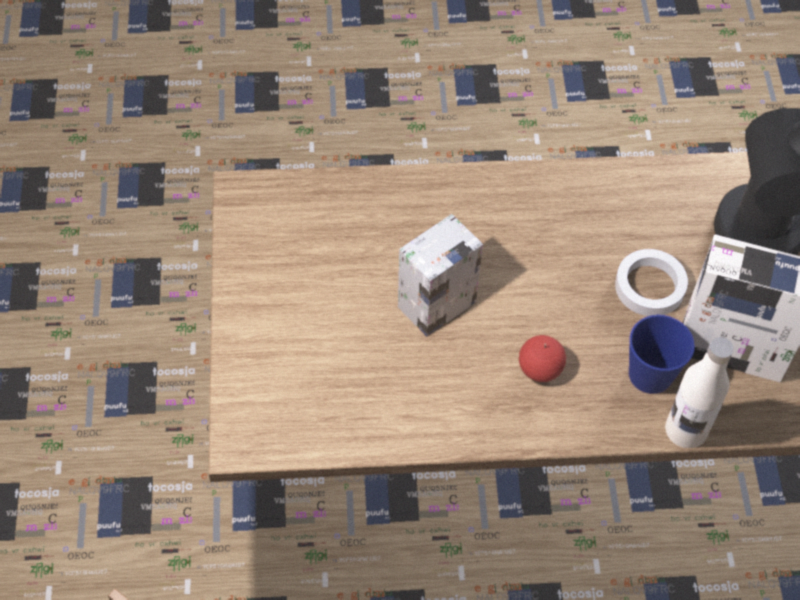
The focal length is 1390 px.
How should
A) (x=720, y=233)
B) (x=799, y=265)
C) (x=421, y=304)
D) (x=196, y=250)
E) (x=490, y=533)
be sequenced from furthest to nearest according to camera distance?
(x=196, y=250)
(x=490, y=533)
(x=720, y=233)
(x=421, y=304)
(x=799, y=265)

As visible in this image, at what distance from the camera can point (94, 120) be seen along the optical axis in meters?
3.092

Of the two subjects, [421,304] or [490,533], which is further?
[490,533]

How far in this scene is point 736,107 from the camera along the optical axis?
314.2 centimetres

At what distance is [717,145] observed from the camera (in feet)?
10.117

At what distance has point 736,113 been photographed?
313.3cm

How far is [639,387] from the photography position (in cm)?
197.7

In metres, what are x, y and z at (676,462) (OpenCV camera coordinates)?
(0.533, 0.313, 2.671)

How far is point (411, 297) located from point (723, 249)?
44.2cm

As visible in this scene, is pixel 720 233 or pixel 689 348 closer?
pixel 689 348

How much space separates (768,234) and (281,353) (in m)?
0.748

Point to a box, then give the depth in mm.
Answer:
(747, 306), 1868 mm

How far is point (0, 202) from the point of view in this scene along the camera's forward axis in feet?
9.742

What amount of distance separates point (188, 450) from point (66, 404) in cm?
26.5

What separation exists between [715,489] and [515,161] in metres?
0.842

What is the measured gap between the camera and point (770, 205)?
6.504 ft

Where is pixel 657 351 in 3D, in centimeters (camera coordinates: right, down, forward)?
(37.2, 7.4, 200.0)

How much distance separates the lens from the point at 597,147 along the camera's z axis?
3075 mm
